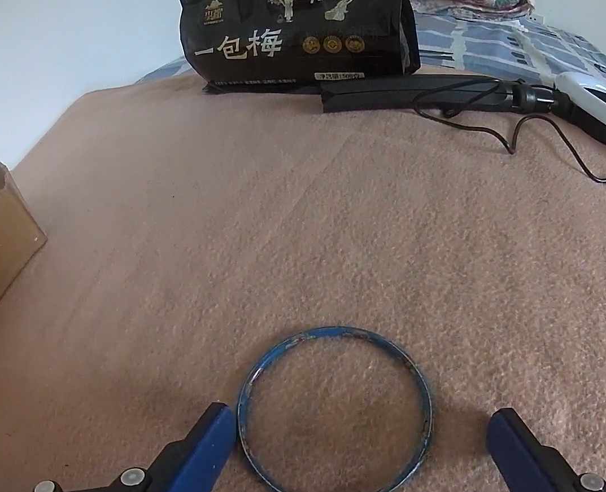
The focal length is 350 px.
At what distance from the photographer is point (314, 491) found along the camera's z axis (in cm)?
9.2

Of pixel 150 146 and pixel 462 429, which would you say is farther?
pixel 150 146

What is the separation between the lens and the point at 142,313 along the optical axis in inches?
6.24

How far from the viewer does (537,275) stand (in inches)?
5.30

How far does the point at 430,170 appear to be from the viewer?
20.0 cm

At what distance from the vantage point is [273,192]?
20.5 centimetres

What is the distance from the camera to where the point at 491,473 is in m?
0.08

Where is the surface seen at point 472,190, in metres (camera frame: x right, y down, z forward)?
(0.095, -0.035, 0.182)

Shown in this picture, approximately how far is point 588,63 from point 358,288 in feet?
2.67

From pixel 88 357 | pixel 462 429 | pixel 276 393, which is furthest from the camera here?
pixel 88 357

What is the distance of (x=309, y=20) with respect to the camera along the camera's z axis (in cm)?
25.9

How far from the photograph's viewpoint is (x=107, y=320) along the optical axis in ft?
0.53

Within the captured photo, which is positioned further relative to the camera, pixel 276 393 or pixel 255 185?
pixel 255 185

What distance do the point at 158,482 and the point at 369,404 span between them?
76 millimetres

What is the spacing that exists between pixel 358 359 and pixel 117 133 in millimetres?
377

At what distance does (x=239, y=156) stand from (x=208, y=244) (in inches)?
3.44

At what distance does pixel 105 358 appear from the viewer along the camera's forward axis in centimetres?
14.4

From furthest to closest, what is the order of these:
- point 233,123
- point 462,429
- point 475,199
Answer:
point 233,123, point 475,199, point 462,429

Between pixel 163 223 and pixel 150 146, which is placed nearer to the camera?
pixel 163 223

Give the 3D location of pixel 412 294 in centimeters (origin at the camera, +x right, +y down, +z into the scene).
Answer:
(4.6, 2.0, 13.9)

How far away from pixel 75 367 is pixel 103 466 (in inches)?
2.26

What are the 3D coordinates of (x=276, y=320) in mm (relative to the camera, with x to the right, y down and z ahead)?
(-11, 31, 142)

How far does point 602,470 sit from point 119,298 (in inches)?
9.27
